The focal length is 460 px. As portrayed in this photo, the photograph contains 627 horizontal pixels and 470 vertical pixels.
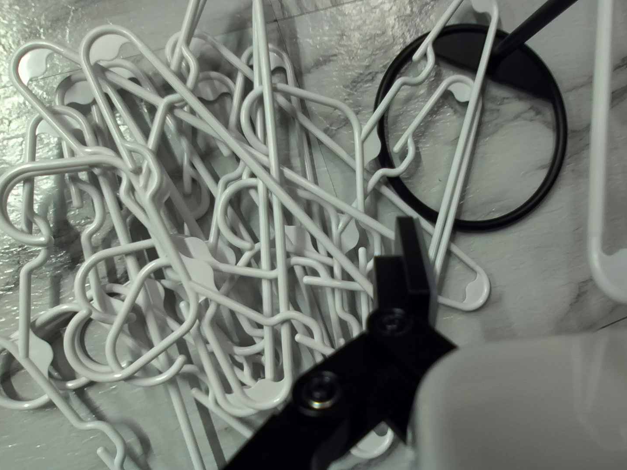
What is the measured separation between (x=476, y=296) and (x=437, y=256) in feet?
0.153

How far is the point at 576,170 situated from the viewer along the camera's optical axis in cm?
36.6

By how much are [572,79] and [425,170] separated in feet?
0.498

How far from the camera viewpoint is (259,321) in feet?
0.994

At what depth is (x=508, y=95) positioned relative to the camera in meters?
0.361

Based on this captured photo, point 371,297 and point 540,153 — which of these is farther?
point 540,153

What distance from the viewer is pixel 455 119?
0.356 m

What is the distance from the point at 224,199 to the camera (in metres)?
0.317

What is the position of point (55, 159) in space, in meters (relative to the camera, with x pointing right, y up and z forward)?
(-0.167, 0.049, 0.317)

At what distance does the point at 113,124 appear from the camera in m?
0.295

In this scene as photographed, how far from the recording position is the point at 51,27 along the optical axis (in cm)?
32.3

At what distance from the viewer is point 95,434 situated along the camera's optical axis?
0.317 metres

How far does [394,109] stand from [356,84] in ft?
0.111

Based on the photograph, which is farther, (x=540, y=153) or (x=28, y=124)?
(x=540, y=153)

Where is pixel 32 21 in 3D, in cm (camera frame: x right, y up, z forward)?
(-18.3, 14.0, 32.2)

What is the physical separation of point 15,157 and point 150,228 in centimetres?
10.1

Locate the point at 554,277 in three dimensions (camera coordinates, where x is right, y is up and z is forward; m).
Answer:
(0.197, -0.035, 0.360)

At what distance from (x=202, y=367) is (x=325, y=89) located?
216 millimetres

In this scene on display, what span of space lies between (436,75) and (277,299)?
20.8 centimetres

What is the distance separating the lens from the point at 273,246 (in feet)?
1.075

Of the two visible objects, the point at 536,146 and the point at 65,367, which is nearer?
the point at 65,367
